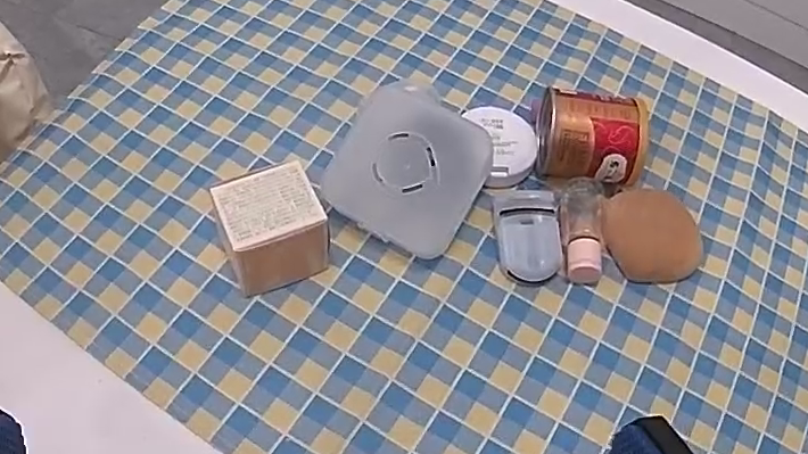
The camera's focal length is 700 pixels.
Question: Determine if the small square cardboard carton seen at (269, 228) sits right or left of the pale blue eyelash curler seen at (530, 239) in the picture.
Answer: left

Question: Given that the translucent square plastic container seen at (405, 171) won't move, must the red-and-gold tin can seen at (593, 133) go left or right to reach it?
Answer: left

Question: Which direction, right or left, gets the brown oval sponge seen at (652, 239) over to the small square cardboard carton seen at (269, 228)?
Answer: left

